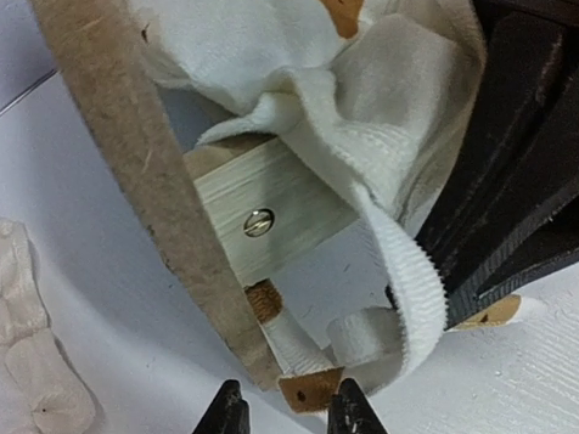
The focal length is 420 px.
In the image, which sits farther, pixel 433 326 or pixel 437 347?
pixel 437 347

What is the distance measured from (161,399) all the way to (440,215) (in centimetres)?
16.3

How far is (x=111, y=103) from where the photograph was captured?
5.8 cm

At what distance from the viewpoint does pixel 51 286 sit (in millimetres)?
230

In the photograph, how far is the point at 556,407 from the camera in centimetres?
15.5

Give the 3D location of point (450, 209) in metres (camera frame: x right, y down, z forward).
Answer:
(0.035, -0.001, 0.086)

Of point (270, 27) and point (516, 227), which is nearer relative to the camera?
point (516, 227)

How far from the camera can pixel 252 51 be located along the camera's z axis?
0.370 ft

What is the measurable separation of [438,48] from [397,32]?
0.015 meters

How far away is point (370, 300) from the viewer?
0.205m

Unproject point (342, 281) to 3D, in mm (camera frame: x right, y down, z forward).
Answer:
(27, 34, 214)

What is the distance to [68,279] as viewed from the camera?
232 mm

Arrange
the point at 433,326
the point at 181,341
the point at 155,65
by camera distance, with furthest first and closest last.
the point at 181,341 > the point at 155,65 > the point at 433,326

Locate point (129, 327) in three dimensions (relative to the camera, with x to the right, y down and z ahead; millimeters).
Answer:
(-86, 61, 210)

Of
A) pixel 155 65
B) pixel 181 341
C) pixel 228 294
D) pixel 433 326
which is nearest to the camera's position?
pixel 433 326

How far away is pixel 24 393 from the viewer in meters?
0.155

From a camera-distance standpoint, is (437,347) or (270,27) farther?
(437,347)

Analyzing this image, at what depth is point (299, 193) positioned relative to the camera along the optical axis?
116mm

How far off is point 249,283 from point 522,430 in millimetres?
144

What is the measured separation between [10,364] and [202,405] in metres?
0.097

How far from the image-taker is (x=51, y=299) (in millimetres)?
224

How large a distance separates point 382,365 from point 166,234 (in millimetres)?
58

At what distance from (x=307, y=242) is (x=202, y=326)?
10.7 cm
